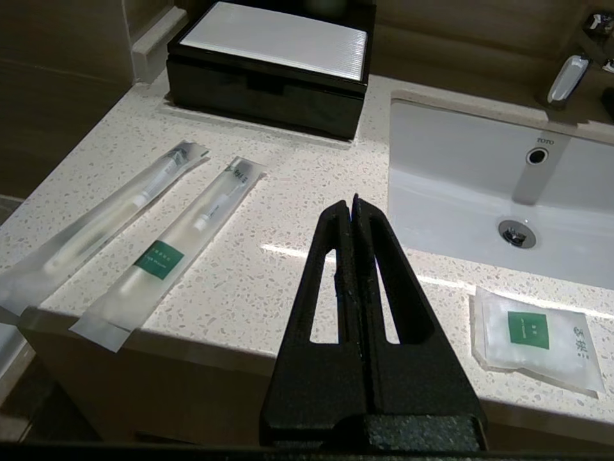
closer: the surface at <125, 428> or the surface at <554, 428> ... The surface at <554, 428>
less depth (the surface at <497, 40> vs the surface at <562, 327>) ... The surface at <562, 327>
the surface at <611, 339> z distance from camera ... 0.34 metres
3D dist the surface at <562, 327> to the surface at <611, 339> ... 0.05 metres
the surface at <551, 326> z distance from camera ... 0.33 metres
